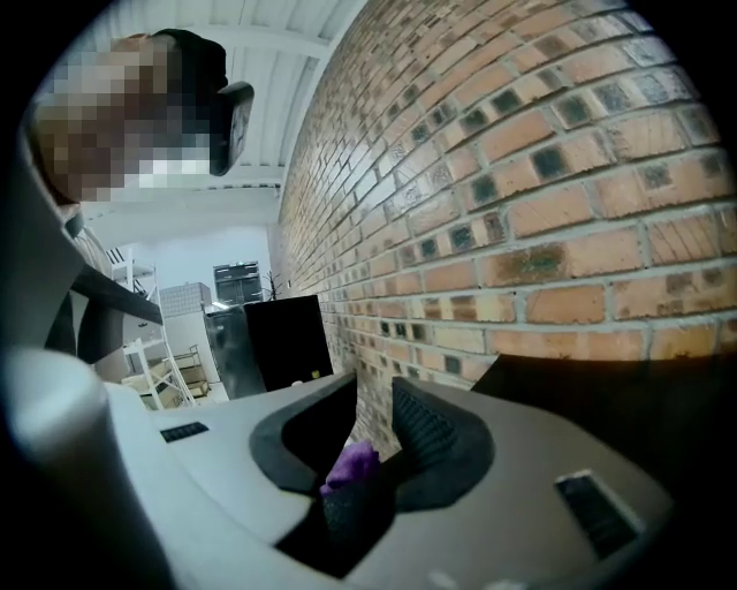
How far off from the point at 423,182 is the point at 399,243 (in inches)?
5.77

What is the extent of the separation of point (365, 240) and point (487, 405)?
506mm

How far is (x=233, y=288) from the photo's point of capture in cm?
299.3

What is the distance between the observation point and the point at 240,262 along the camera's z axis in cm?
299.7

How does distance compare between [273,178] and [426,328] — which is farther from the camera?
[273,178]

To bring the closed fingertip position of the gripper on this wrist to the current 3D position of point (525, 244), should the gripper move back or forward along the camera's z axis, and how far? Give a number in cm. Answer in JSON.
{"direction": "forward", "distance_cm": 8.2}

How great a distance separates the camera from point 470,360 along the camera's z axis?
0.290 m

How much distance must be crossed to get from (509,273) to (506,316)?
0.066 meters

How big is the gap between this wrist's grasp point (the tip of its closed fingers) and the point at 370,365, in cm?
58.1

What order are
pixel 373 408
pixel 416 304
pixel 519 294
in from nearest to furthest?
pixel 519 294, pixel 416 304, pixel 373 408

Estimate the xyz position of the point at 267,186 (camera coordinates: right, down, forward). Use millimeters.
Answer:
(-1502, -1531, 2099)

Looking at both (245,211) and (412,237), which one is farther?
(245,211)

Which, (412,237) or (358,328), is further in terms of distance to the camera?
(358,328)

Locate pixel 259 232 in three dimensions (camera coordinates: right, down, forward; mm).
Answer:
(-2275, -1202, 3119)

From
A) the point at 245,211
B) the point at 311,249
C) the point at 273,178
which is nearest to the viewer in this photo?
the point at 311,249

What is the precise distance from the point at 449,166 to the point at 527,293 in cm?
24.6

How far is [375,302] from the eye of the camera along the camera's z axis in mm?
530

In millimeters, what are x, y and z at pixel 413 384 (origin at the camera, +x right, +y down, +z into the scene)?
(26, 56, 95)

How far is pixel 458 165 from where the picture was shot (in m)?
0.240

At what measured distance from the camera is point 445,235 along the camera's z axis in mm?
297

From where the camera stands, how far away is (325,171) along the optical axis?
27.19 inches

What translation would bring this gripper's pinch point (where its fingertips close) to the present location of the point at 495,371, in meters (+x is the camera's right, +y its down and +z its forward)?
(0.170, 0.052, 0.078)

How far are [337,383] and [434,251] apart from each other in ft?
0.987

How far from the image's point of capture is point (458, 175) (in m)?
0.246

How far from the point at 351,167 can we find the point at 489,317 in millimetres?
585

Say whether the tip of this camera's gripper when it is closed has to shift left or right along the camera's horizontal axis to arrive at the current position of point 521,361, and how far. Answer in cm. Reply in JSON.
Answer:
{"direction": "right", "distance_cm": 21.8}

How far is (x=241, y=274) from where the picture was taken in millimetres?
3042
